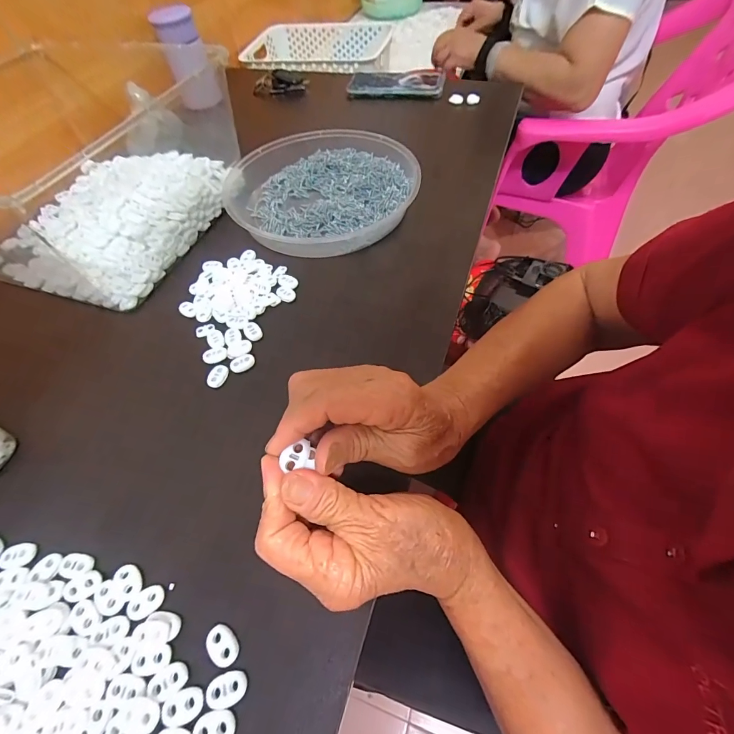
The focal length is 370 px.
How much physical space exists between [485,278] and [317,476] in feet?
2.341

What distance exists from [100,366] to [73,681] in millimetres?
252

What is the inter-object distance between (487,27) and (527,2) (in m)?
0.311

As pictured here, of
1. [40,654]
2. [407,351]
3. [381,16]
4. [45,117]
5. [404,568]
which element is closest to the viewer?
[404,568]

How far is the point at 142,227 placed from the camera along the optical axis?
40.9cm

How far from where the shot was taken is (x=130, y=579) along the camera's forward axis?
247 millimetres

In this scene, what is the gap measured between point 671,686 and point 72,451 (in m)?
0.427

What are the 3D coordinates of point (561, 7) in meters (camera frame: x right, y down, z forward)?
(0.369, -0.682, 0.695)

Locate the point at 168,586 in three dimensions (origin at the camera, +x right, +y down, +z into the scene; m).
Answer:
(-0.133, 0.147, 0.247)

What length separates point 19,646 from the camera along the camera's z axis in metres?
0.223

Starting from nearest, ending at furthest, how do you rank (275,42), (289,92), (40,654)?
1. (40,654)
2. (289,92)
3. (275,42)

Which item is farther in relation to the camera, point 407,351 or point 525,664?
point 407,351

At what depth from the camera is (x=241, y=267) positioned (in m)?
0.411

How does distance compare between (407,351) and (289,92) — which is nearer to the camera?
(407,351)

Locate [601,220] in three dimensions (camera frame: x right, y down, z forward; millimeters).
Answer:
(656, -411, 1028)

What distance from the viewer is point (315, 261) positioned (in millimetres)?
410

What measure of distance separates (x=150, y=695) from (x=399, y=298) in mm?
351

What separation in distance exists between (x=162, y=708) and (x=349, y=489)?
6.48 inches

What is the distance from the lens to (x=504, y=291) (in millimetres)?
761

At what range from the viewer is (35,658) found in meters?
0.219

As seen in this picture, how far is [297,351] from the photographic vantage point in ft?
1.149

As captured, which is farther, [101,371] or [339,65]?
[339,65]

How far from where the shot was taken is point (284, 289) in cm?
38.6
